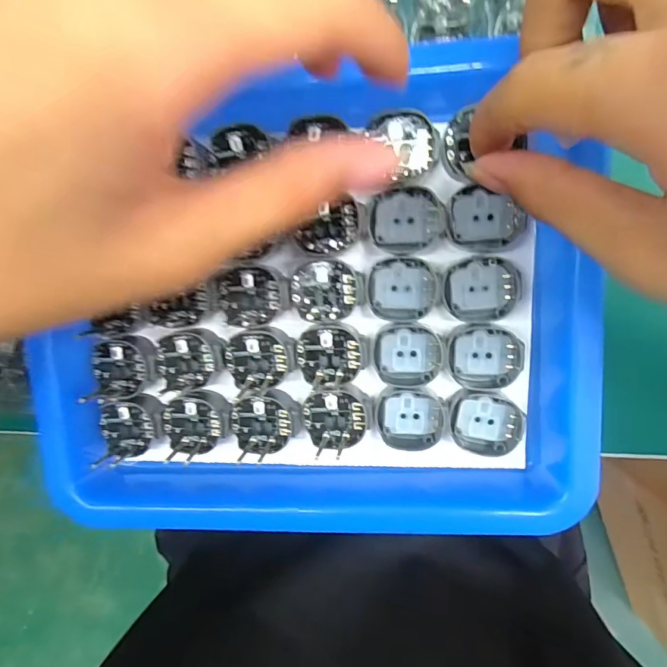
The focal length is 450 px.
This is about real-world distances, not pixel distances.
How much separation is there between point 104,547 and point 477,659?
1.13 metres

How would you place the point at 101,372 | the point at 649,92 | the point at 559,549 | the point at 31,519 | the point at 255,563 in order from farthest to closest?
1. the point at 31,519
2. the point at 559,549
3. the point at 255,563
4. the point at 101,372
5. the point at 649,92

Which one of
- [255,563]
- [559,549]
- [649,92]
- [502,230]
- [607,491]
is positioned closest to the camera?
[649,92]

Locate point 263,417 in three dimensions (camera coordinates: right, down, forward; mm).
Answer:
(-29, 35, 187)

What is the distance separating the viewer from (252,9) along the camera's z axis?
7.5cm

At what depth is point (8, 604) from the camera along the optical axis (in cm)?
105.5

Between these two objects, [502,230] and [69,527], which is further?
[69,527]

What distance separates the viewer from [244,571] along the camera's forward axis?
24.8cm

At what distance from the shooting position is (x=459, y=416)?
0.18m

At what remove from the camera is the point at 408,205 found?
0.560ft

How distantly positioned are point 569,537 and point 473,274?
0.31 metres

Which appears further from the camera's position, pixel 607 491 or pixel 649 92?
pixel 607 491

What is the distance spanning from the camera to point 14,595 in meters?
1.05

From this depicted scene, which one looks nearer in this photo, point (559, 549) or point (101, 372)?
point (101, 372)

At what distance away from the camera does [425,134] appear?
0.537ft

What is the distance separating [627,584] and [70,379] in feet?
3.57

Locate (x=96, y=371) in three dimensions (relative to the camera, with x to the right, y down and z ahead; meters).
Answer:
(-0.100, 0.016, 0.191)

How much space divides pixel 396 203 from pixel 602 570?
1.03 metres

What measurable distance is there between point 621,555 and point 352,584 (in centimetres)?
89.6

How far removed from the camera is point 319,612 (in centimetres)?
23.2

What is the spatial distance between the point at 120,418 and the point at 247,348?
0.07 m

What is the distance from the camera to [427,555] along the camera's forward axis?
259 millimetres

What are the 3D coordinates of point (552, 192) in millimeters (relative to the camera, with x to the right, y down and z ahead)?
(61, -39, 126)
